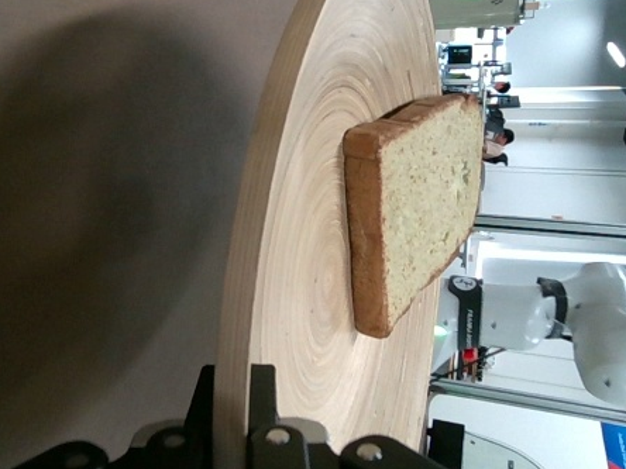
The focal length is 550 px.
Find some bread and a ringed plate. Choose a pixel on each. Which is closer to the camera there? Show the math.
Bread: at (416, 206), depth ≈ 28.6 cm
Ringed plate: at (305, 213), depth ≈ 21.2 cm
Compare the depths: 21.2 < 28.6
Closer: ringed plate
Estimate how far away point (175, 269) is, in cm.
27.8
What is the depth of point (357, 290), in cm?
27.4
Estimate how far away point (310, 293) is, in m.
0.223
